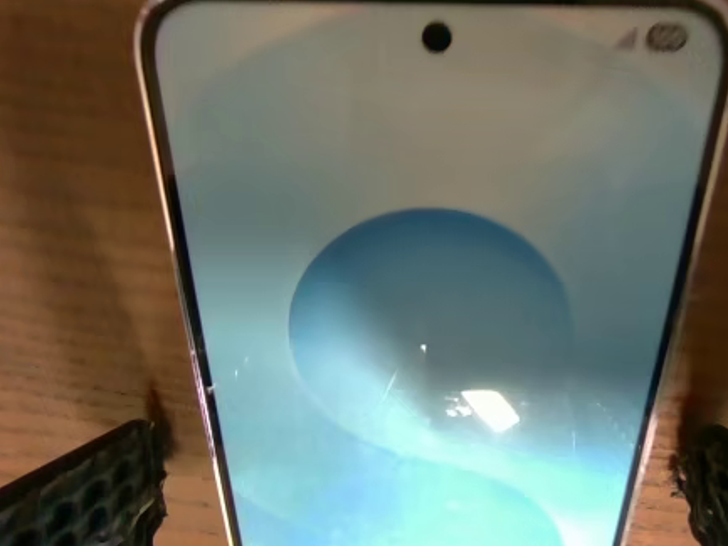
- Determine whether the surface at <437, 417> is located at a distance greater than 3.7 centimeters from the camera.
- Yes
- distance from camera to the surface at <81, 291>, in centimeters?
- 8.8 centimeters
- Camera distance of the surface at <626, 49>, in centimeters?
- 6.2 centimeters
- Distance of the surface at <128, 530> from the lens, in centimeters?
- 8.7 centimeters
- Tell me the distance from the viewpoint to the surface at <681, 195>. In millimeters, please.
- 68 millimeters
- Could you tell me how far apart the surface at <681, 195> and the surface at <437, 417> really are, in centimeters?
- 4.8 centimeters
